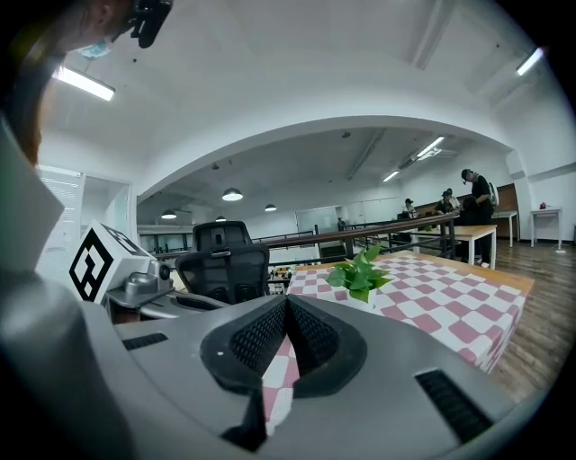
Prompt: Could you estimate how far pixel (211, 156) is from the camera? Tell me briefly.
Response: 1.45 metres from the camera.

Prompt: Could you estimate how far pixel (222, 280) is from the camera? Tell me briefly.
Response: 0.70 metres from the camera.

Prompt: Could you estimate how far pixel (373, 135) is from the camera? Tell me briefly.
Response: 2.82 metres from the camera.

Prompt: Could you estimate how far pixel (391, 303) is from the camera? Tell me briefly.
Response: 0.38 metres from the camera.

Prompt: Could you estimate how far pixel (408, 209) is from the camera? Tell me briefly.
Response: 3.03 metres from the camera.

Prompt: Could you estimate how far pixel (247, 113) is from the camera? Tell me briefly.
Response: 1.29 metres from the camera.

